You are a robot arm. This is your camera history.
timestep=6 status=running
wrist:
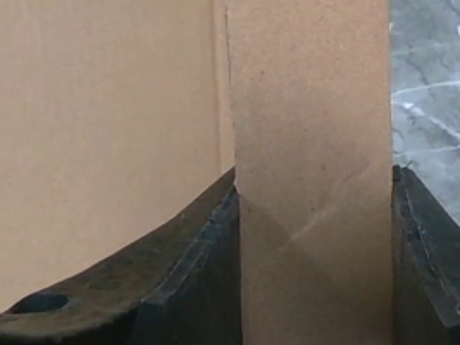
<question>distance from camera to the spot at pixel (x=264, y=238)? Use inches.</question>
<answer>5.0</answer>
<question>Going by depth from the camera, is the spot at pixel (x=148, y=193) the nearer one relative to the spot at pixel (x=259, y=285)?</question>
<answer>No</answer>
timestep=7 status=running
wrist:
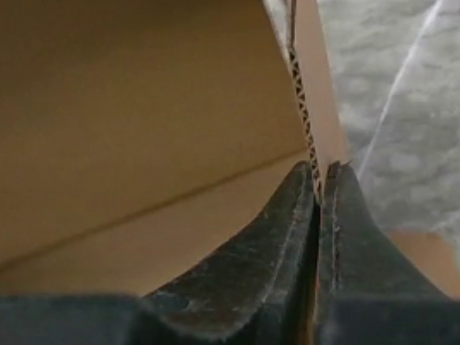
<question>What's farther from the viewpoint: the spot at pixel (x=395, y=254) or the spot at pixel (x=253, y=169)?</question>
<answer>spot at pixel (x=253, y=169)</answer>
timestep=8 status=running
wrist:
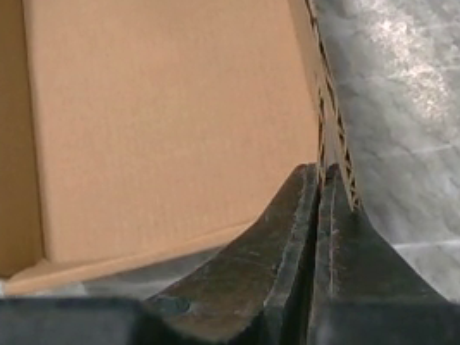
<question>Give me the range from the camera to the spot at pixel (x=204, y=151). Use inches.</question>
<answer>11.9</answer>
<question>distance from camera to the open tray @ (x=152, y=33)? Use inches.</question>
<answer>12.5</answer>
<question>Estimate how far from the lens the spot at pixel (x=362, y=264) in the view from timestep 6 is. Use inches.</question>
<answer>5.1</answer>
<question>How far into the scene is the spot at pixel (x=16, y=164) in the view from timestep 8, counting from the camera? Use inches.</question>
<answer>12.6</answer>
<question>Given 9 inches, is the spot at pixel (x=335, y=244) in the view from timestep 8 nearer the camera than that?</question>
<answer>Yes</answer>
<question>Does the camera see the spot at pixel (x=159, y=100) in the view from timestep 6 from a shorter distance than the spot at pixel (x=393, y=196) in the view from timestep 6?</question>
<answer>No</answer>
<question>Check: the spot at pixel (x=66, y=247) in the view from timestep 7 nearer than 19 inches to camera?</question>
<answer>Yes</answer>
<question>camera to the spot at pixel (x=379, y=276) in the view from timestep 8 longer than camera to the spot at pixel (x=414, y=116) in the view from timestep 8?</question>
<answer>No</answer>
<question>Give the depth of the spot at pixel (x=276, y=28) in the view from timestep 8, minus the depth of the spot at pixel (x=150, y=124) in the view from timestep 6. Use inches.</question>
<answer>1.8</answer>
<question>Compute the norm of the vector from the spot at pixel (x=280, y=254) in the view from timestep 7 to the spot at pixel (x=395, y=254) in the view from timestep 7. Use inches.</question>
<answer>0.6</answer>
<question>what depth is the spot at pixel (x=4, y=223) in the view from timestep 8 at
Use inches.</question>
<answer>12.1</answer>
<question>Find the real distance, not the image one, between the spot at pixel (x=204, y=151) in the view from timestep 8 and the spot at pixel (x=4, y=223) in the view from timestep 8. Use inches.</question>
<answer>3.5</answer>
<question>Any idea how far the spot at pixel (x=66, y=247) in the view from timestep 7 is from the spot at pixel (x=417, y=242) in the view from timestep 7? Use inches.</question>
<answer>4.5</answer>
